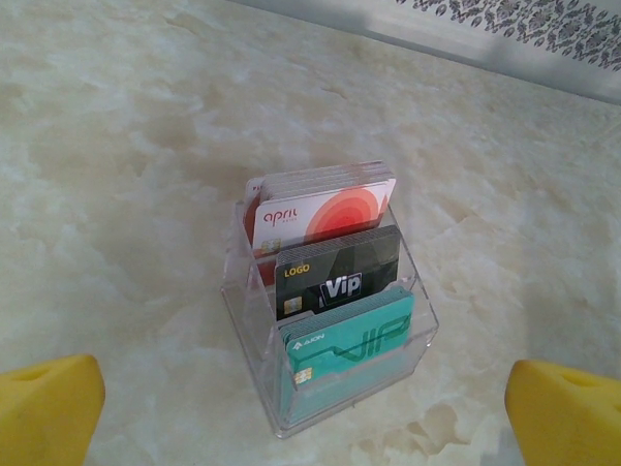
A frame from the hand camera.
[request] Which is farther out, the point at (234, 192) or the point at (589, 383)?
[reply] point at (234, 192)
[request] Which is farther out, the point at (583, 230) or the point at (10, 198)?
[reply] point at (583, 230)
[request] Which is farther out, the point at (50, 403) or the point at (89, 325)?
[reply] point at (89, 325)
[request] Compute the norm of the vector from the point at (89, 325) to the point at (234, 192). I need it in inches. Leave out the unit.
[reply] 5.1
[request] What's the distance to the point at (134, 41) from the camera position? I need it in inches. Leave out the unit.
[reply] 13.4
[request] Taking depth into account, what's the distance between the point at (589, 383) and the point at (583, 230)? I need it in inches. Leave out the unit.
[reply] 17.3
[request] Between the point at (134, 41) and the point at (50, 403), how far is it? I need it in inches. Leave out the unit.
[reply] 13.6
